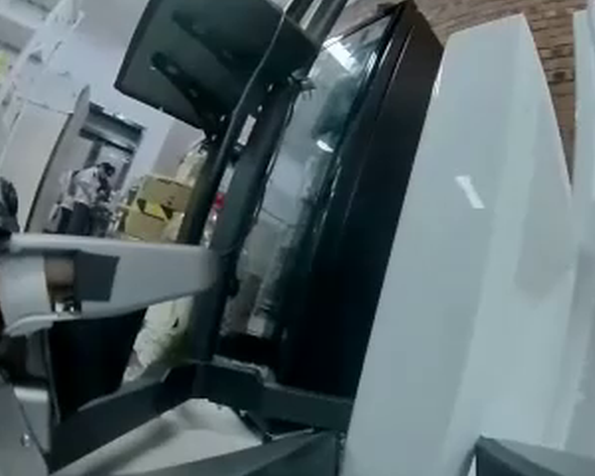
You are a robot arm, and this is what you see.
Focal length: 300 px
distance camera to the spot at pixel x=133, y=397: 33.6cm
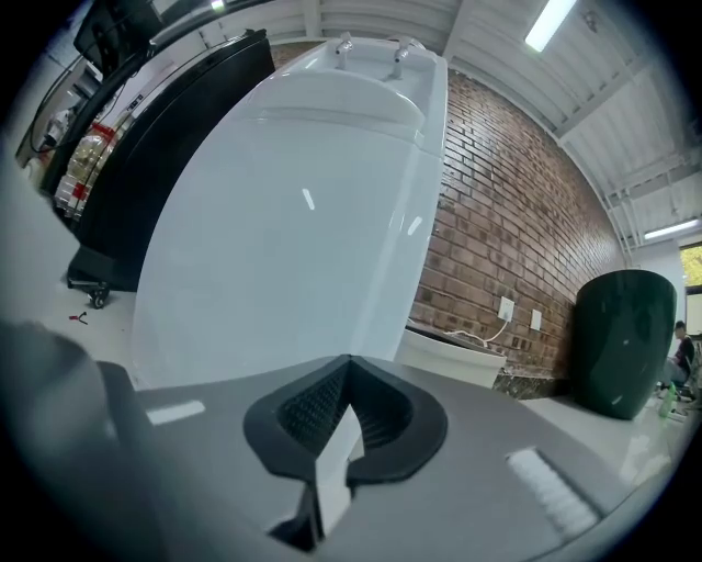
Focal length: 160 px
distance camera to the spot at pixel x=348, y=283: 12.4cm
